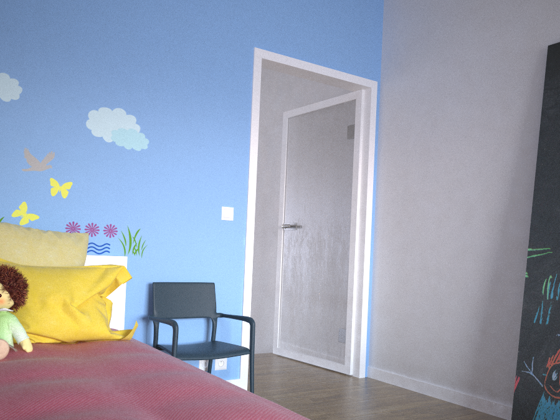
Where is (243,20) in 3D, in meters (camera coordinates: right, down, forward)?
(-0.22, -1.16, 3.47)

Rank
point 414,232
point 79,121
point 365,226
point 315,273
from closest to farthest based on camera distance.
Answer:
point 79,121, point 414,232, point 365,226, point 315,273

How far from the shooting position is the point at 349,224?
4061mm

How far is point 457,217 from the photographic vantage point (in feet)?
11.2

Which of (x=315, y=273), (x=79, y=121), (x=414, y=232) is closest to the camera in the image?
(x=79, y=121)

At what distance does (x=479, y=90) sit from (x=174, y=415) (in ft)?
9.18

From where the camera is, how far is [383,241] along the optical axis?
3.91 metres

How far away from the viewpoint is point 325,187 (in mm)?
4306

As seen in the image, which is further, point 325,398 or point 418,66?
point 418,66

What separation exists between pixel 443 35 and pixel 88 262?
8.50ft

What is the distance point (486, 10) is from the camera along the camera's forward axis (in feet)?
11.1

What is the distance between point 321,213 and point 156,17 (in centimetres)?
189

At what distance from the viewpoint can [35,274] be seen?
6.99 feet

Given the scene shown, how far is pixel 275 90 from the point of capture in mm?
5293

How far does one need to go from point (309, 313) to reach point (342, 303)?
0.39 meters

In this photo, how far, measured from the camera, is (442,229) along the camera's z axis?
11.4 ft

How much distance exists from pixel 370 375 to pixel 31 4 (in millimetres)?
3087

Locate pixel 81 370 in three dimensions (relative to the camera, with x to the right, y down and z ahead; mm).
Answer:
(-618, 498, 1677)

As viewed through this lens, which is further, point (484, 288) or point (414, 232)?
point (414, 232)

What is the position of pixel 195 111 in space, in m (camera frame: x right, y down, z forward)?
(-0.49, -0.57, 3.26)

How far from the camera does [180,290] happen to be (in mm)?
3087

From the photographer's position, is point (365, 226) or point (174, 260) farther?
point (365, 226)

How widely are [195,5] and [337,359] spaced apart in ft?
8.45
